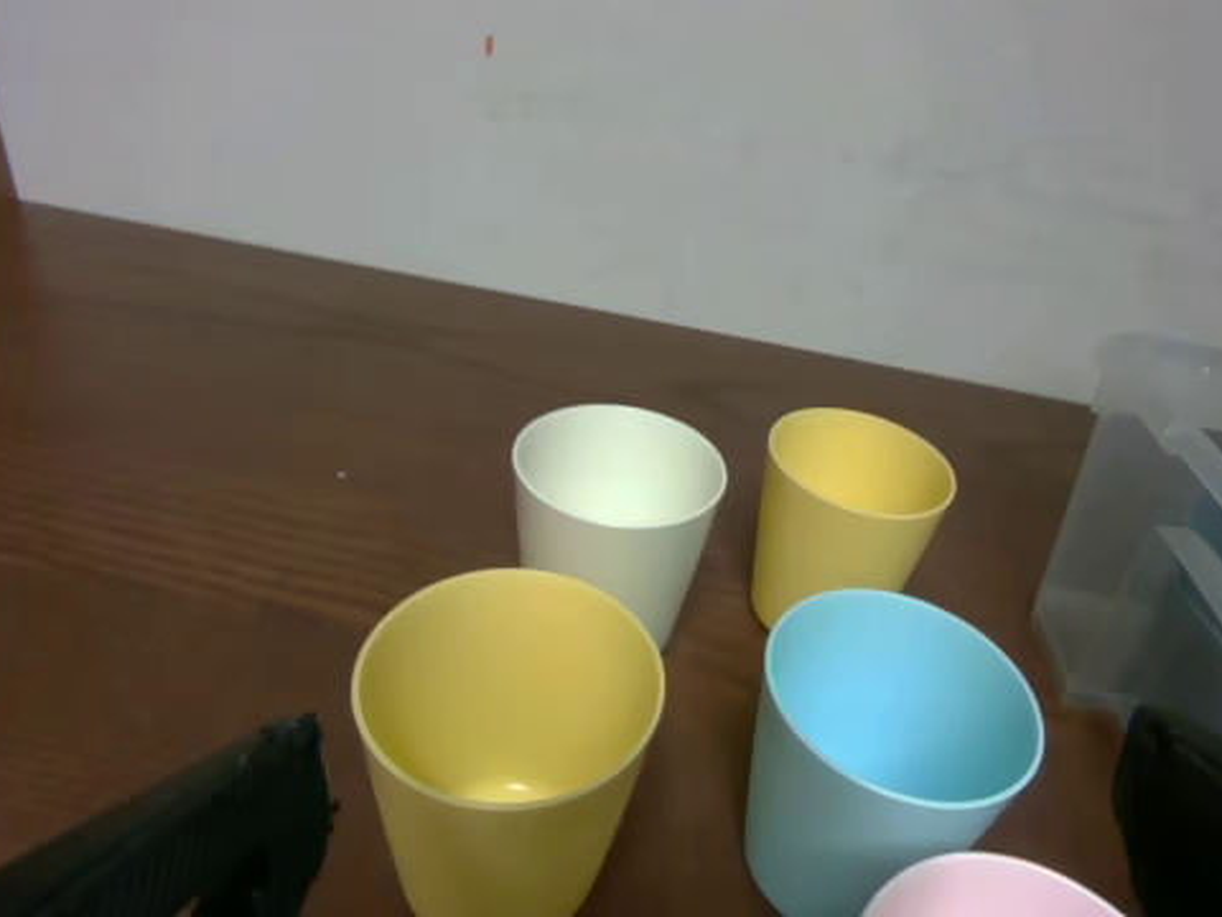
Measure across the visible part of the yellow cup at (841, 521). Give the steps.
Physical span ≈ 6.4 cm
Opposite edges: (762, 512), (932, 533)
Span in pixels = sqrt((932 - 762)^2 + (533 - 512)^2) = 171 px
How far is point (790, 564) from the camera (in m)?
0.327
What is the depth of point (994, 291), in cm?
55.9
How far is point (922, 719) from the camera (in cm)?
26.6
